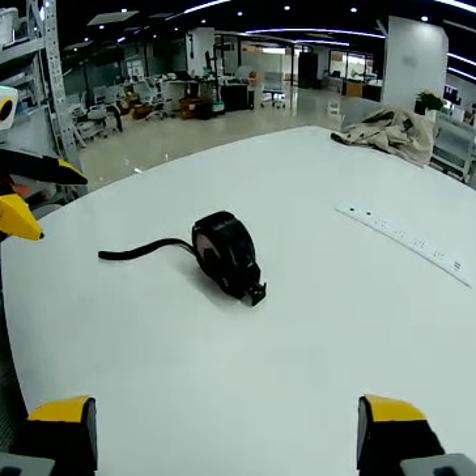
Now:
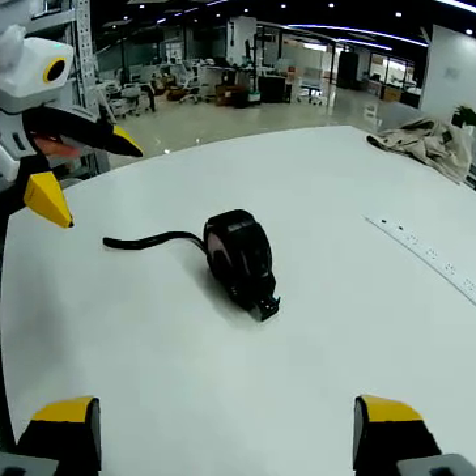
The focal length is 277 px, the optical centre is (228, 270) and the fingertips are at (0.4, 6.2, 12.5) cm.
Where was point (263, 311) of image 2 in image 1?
[253, 297]
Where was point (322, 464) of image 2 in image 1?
[320, 449]
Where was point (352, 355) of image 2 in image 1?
[337, 330]
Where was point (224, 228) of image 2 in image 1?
[210, 228]
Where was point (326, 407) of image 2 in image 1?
[319, 388]
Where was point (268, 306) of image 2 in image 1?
[257, 292]
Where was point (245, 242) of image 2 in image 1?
[230, 238]
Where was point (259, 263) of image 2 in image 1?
[244, 254]
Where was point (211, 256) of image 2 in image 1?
[200, 255]
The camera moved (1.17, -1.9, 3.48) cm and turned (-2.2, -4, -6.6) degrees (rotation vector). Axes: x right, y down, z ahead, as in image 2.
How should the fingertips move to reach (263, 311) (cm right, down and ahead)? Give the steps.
Same point in image 1: (253, 297)
Lens distortion: small
With the camera's turn undone = (253, 297) rotated by (2.2, 4, 6.6) degrees = (270, 290)
Shift in y = 290 - 311 = -21 px
Pixels from centre = 290 - 270 = 20 px
Depth = (focal length × move down - pixels from centre × move ahead) / shift = (277 × (-1.9) - 20 × 3.48) / (-21) = (-526.3 - 69.6) / (-21) = -595.9 / (-21) = 28.4 cm
Right of the camera = (x - centre x) × depth / focal length = (263 - 228) × 28.4 / 277 = 3.6 cm
Down from the camera = (y - centre y) × depth / focal length = (311 - 270) × 28.4 / 277 = 4.2 cm
From the fingertips = (right, down, depth) - fingertips = (3.6, 4.2, 28.4) - (0.4, 6.2, 12.5) = (3.2, -2.0, 15.9) cm
If I closed now, would that point be between the fingertips? no
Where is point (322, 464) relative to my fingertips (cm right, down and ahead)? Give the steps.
Same point in image 1: (320, 449)
Lens distortion: too large to triangulate
Depth ≈ 17.9 cm
Right of the camera ≈ 7.8 cm
Down from the camera ≈ 16.2 cm
From the fingertips = (right, down, depth) - fingertips = (7.8, 16.2, 17.9) - (0.4, 6.2, 12.5) = (7.4, 10.0, 5.4) cm
If I closed now, would that point be between the fingertips? no
